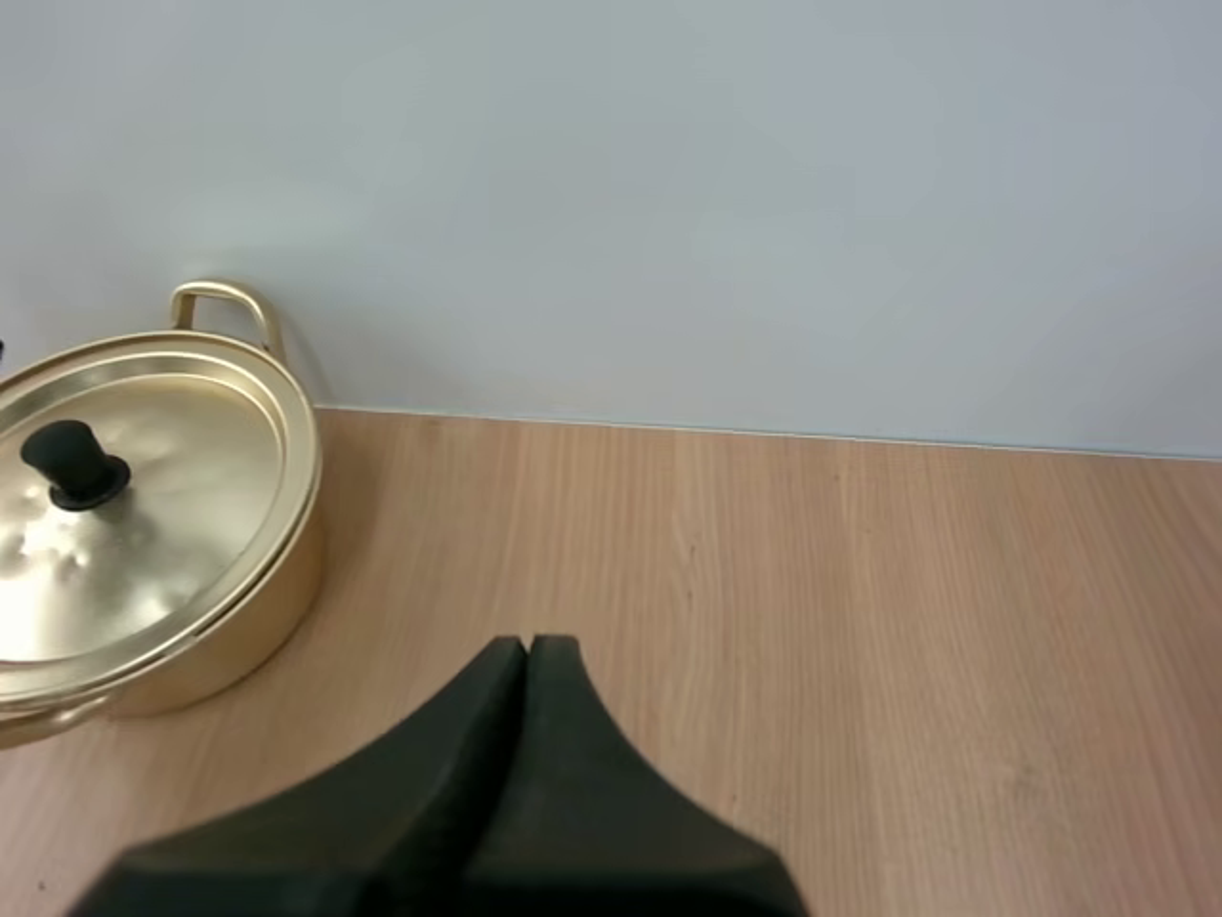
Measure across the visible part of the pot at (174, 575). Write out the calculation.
Real size ≈ 16.7 cm
Edges: (162, 331), (162, 713)
Size in the image = 713 − 331 = 382 px
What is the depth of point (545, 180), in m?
0.283
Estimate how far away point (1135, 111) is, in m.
0.242
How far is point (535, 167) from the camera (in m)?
0.279
